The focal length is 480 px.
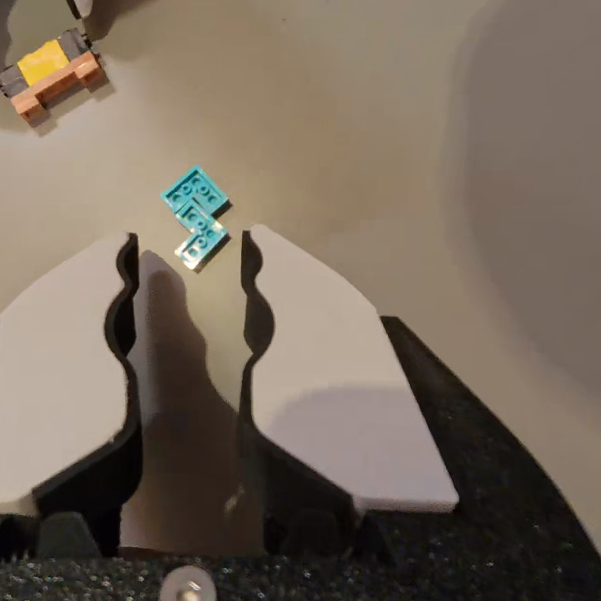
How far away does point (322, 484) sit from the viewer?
0.226 ft

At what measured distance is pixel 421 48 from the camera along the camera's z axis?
161 mm

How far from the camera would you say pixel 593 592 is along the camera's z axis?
65 millimetres

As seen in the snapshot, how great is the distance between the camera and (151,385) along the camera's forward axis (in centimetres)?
14.3

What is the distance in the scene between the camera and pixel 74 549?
0.177ft

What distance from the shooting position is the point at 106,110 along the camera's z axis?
151 mm

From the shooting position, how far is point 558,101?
0.162 m

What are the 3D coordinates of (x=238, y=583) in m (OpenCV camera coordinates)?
(-0.008, 0.030, 0.053)

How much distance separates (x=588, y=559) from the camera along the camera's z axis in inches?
2.70

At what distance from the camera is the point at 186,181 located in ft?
0.485
